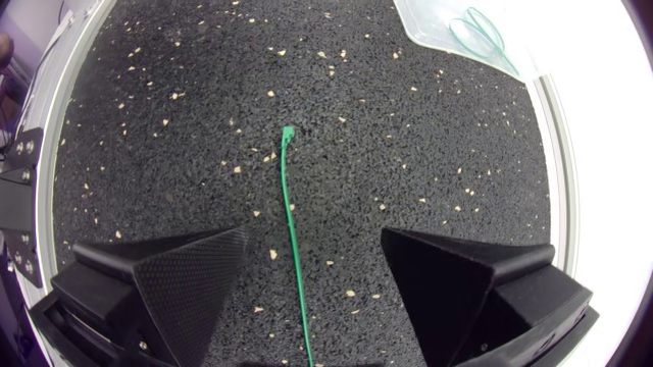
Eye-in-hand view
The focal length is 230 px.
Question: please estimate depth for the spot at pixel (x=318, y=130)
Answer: approx. 6.2 inches

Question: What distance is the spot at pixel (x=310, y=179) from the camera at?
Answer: approx. 6.0 inches

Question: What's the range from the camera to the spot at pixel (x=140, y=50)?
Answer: approx. 5.9 inches

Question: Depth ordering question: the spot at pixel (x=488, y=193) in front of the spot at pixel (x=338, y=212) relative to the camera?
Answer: no

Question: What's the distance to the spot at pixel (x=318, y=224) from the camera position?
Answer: approx. 5.8 inches

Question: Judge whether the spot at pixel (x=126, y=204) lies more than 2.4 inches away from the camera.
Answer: yes

